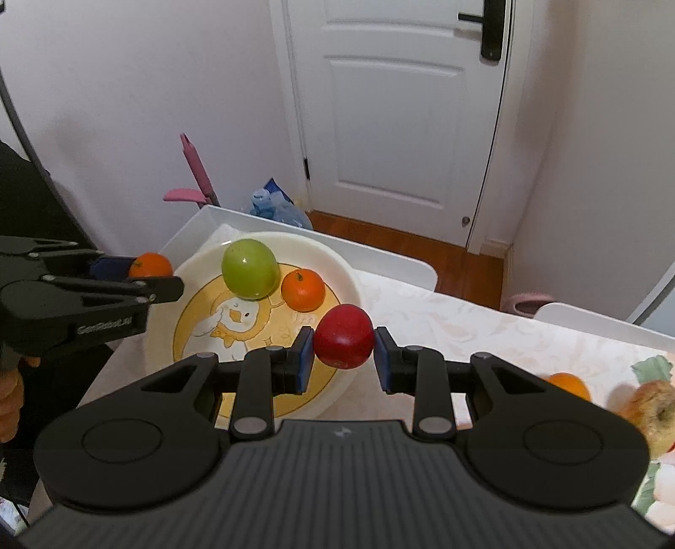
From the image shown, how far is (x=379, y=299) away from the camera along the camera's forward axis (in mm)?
294

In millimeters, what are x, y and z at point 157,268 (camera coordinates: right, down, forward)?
(-129, 5, 196)

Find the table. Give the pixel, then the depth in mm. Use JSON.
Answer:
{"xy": [485, 333], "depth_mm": 261}

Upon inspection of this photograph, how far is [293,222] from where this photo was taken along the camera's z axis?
0.938 m

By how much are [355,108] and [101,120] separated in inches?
34.05

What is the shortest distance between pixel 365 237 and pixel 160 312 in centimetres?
122.8

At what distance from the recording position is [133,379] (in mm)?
238

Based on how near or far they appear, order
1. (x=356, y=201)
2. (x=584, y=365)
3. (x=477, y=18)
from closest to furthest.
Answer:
(x=584, y=365) → (x=477, y=18) → (x=356, y=201)

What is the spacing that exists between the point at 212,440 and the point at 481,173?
1201mm

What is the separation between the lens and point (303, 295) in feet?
0.887

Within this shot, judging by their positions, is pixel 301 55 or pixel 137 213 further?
pixel 301 55

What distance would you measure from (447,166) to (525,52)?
21.05 inches

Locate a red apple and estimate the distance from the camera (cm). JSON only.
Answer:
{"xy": [343, 336], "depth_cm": 13.1}

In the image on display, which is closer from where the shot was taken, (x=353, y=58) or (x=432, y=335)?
(x=432, y=335)

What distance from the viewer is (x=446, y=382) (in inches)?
2.97

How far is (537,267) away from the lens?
2.629ft

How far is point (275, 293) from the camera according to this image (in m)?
0.299

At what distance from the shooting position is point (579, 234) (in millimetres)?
530

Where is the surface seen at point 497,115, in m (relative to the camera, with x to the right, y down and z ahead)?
(0.518, -0.489, 0.871)
